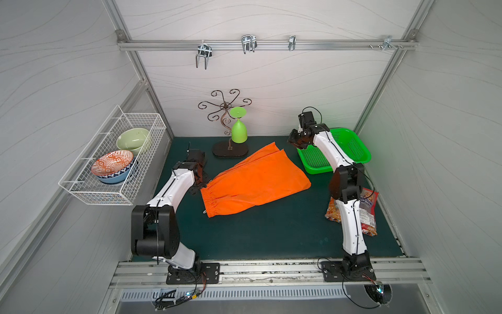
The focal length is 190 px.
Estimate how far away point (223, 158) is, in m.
1.116
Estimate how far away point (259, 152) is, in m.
1.128
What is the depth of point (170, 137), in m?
1.232
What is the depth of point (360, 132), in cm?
121.0
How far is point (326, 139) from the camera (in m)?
0.713
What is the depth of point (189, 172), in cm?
60.9
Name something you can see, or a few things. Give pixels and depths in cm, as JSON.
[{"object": "dark metal scroll cup stand", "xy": [230, 149], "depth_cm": 115.0}, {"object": "green plastic goblet", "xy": [239, 134], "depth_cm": 94.0}]
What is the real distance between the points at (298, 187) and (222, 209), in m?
0.391
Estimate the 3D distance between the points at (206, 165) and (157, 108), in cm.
52.9
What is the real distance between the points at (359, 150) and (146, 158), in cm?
105.2
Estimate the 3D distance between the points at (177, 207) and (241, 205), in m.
0.413
